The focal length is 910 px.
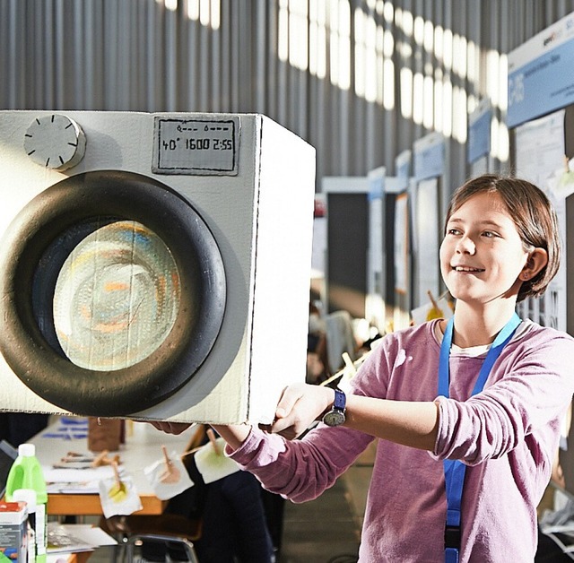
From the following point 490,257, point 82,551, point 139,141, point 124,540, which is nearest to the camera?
point 139,141

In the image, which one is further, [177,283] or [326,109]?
[326,109]

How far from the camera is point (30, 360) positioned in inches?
43.1

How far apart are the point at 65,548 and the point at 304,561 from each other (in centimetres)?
195

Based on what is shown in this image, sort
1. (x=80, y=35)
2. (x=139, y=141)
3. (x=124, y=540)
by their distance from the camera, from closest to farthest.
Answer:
(x=139, y=141) → (x=124, y=540) → (x=80, y=35)

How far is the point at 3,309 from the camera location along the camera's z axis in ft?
3.61

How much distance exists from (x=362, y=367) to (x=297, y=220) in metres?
0.43

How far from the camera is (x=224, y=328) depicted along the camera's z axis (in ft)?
3.51

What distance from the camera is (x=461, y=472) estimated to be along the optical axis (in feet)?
4.62

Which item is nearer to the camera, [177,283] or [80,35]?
[177,283]

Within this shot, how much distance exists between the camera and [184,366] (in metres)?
1.06

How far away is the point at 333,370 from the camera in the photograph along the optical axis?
4.48m

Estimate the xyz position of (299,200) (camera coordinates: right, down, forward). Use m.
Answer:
(0.02, -0.11, 1.23)

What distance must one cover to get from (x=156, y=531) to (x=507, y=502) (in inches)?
83.6

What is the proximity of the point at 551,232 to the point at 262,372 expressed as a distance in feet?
2.05

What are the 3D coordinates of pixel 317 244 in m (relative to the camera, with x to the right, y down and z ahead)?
(0.16, -0.19, 4.59)

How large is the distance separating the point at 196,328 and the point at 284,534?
11.1ft

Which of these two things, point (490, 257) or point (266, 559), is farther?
point (266, 559)

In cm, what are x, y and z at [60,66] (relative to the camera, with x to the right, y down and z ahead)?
(-115, -109, 464)

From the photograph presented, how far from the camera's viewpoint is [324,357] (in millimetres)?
4488

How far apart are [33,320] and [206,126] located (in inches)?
12.4

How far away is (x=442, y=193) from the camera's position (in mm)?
3643

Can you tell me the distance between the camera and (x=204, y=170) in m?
1.07
